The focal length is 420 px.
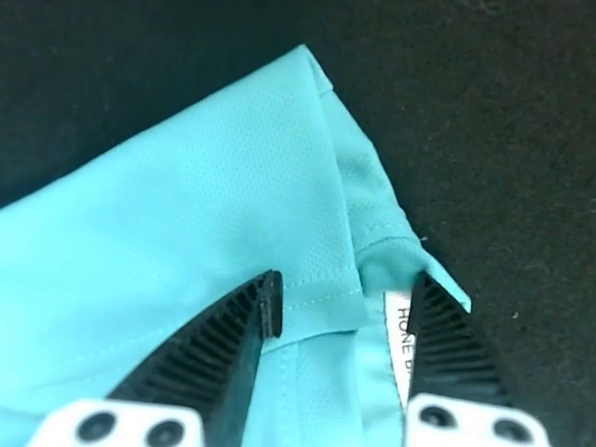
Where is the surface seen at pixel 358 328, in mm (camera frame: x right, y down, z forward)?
(15, 33, 134)

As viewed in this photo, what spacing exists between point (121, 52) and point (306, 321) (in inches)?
4.48

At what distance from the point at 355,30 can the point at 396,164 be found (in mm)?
49

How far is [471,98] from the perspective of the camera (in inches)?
5.77

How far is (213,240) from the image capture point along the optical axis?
0.470 feet

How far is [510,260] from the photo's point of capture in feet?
0.475

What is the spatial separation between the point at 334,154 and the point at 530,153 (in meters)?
0.069

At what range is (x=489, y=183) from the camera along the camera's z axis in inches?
5.73

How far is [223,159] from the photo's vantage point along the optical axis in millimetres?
140

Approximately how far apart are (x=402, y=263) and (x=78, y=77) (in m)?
0.129

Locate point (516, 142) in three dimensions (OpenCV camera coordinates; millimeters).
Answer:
(71, -28, 146)

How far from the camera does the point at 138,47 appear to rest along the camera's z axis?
148 millimetres

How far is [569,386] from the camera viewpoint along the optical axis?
5.64 inches

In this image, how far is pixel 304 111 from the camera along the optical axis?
136 millimetres

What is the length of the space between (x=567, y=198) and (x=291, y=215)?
95 mm

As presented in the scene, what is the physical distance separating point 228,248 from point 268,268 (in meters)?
0.015

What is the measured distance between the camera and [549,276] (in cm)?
14.5

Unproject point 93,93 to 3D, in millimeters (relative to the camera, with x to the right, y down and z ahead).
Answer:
(-77, -46, 148)
